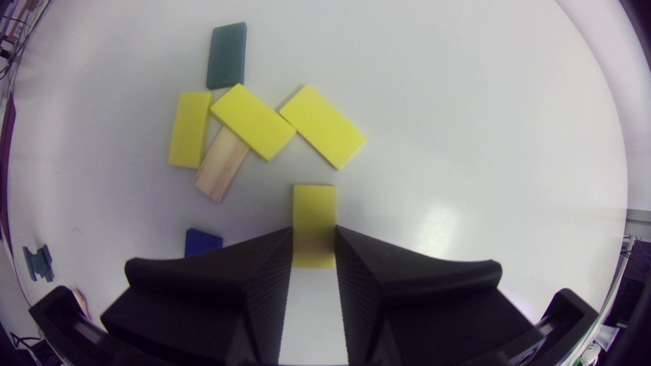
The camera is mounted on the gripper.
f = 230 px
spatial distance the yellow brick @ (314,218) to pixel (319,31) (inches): 4.3
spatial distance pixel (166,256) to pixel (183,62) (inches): 4.8
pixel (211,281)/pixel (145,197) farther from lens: pixel (145,197)
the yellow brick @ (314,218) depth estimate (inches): 5.0
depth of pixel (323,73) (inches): 4.7
